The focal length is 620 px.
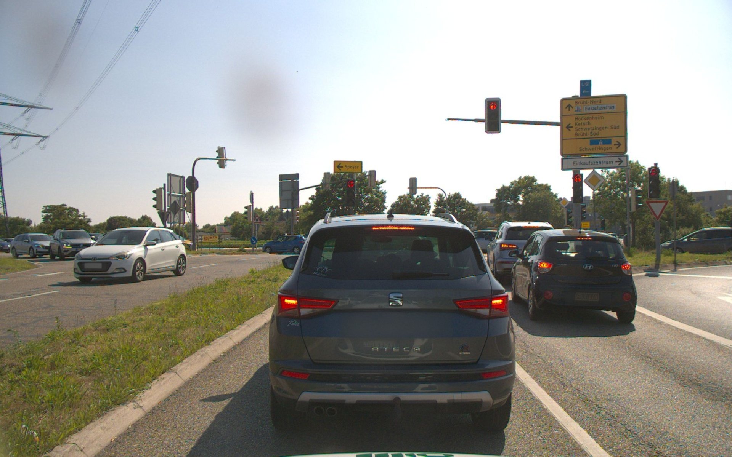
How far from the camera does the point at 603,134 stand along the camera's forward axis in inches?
953

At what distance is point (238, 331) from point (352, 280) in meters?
4.85

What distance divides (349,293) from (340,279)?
119mm

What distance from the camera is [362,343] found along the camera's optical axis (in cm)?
394

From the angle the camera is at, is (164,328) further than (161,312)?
No

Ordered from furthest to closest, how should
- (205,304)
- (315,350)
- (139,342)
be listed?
(205,304), (139,342), (315,350)

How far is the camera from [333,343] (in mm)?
3966

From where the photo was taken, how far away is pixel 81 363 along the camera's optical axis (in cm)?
600

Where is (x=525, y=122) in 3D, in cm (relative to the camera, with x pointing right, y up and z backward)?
(627, 401, -2515)

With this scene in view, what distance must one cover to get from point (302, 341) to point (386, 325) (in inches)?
23.4

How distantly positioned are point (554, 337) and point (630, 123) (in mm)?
17679

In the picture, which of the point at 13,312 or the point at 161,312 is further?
the point at 13,312

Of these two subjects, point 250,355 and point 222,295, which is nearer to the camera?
point 250,355

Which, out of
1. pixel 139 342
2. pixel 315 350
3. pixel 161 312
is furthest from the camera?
pixel 161 312

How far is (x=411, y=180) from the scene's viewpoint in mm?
51372

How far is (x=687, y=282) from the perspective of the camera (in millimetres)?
17002

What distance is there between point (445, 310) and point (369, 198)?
6421cm

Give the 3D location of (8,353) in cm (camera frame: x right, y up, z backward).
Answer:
(-383, -130, -649)

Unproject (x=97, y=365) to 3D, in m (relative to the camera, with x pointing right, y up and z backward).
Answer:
(-2.67, -1.31, -5.99)

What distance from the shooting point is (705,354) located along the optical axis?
767cm

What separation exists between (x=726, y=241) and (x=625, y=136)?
14.0 meters

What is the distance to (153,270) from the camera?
57.8ft

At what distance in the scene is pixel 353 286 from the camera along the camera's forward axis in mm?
3997
